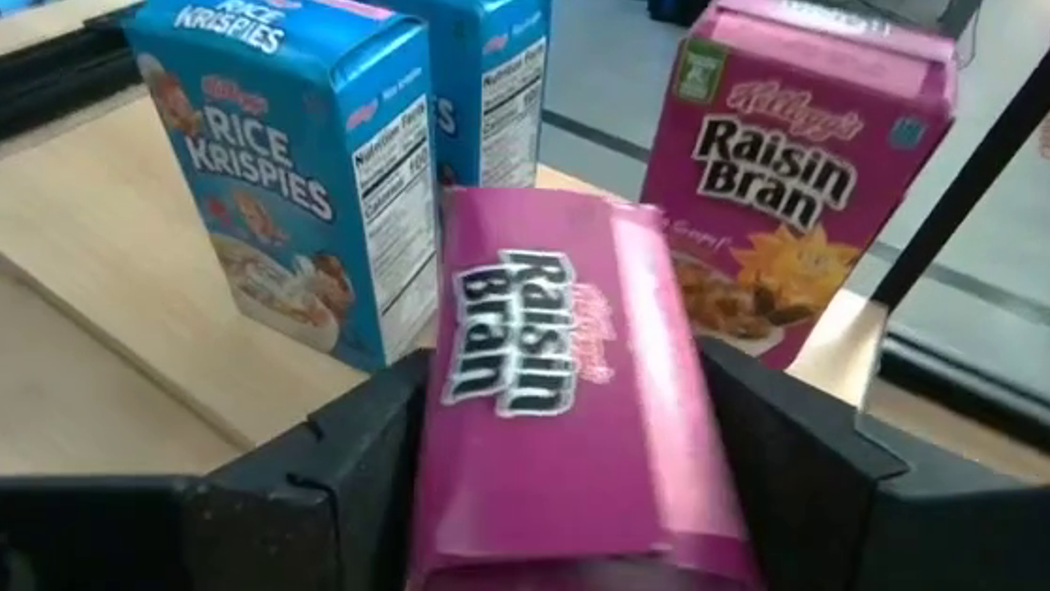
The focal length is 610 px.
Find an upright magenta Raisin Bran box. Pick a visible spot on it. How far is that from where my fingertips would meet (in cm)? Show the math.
Where the fingertips would meet: pixel (564, 361), depth: about 10.9 cm
Upright magenta Raisin Bran box: pixel (798, 172), depth: about 17.0 cm
Ahead = object depth - fingertip depth = 17.0 - 10.9 = 6.1 cm
Right of the fingertips: about 7.2 cm
Down from the fingertips: about -4.2 cm
Straight-line distance = sqrt(ahead^2 + right^2 + down^2) = sqrt(6.1^2 + 7.2^2 + (-4.2)^2) = 10.3 cm
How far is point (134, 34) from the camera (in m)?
0.15
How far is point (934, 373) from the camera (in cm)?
29.1
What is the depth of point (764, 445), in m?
0.08
